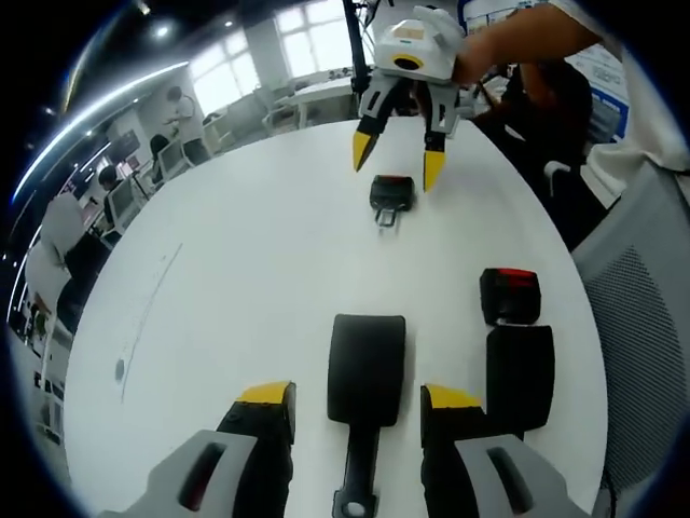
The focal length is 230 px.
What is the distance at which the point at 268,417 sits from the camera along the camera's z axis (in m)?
0.073

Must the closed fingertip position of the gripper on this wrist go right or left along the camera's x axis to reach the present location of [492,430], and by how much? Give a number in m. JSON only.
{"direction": "right", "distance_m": 0.047}

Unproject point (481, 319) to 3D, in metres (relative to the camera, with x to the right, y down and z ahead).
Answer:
(0.106, 0.038, 0.168)

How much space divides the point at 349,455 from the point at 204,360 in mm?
164

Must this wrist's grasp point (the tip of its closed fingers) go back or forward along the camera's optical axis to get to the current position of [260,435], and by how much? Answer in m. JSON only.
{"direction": "back", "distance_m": 0.055}

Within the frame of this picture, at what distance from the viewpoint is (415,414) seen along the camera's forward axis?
0.136 metres

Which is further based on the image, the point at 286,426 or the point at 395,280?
the point at 395,280

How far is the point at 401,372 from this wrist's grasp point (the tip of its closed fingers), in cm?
3.4

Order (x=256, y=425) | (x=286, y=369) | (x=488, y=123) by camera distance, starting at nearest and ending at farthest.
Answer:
(x=256, y=425)
(x=286, y=369)
(x=488, y=123)

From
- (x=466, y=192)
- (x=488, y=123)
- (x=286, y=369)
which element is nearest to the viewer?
(x=286, y=369)

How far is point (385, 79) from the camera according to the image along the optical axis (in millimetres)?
185

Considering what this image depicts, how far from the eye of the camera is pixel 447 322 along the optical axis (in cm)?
17.3

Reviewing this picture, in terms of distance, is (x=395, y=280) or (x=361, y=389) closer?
(x=361, y=389)

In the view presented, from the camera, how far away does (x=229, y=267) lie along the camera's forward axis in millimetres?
251

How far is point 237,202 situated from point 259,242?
140 millimetres

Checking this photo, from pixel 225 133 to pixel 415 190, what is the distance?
8.825 ft

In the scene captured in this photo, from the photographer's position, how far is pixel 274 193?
0.331m

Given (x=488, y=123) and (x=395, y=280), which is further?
(x=488, y=123)

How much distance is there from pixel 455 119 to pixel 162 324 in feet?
1.394

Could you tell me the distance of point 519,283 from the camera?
5.70 inches

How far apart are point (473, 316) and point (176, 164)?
7.951ft

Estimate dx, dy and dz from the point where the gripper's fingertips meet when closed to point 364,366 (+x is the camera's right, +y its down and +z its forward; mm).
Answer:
(3, -1, 20)

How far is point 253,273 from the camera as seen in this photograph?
237mm

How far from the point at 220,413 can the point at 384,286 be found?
0.190 metres

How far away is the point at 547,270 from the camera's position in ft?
0.587

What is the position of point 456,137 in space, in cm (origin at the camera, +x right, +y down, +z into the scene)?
(21.1, -28.1, 37.7)

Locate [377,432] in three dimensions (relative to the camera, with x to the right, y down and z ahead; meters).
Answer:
(0.016, 0.108, 0.129)
